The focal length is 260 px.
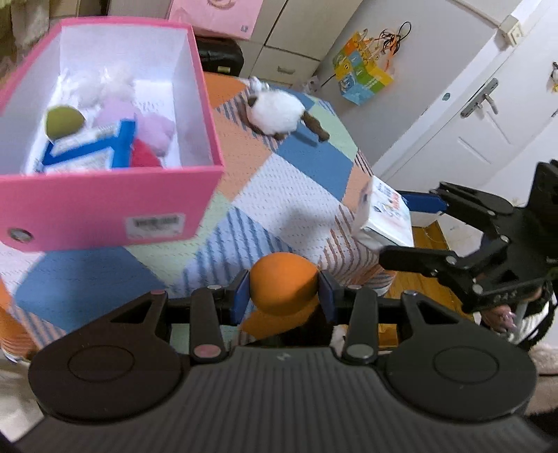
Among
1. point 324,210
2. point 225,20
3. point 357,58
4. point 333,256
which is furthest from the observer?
point 357,58

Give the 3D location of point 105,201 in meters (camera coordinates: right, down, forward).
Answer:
(-0.117, -0.009, 0.145)

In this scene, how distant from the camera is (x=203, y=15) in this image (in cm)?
66.0

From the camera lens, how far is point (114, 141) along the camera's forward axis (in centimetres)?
19.4

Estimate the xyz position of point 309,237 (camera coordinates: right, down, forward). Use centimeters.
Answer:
(3.4, 2.7, 31.7)

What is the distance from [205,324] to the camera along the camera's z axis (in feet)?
0.24

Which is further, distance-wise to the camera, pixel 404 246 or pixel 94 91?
pixel 94 91

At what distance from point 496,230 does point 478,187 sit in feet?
5.27

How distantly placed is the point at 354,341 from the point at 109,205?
0.545ft

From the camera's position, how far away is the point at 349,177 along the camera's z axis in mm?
425

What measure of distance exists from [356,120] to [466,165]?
0.66 metres

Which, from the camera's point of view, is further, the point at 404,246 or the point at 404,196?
the point at 404,196

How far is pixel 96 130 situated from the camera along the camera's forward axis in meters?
0.20

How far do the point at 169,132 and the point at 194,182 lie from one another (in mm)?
141

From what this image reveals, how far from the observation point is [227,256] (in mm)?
254

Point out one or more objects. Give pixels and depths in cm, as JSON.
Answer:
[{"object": "orange ball", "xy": [284, 282], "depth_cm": 14.0}]

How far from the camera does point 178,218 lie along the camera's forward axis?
7.77 inches

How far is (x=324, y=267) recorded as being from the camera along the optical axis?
30.1cm
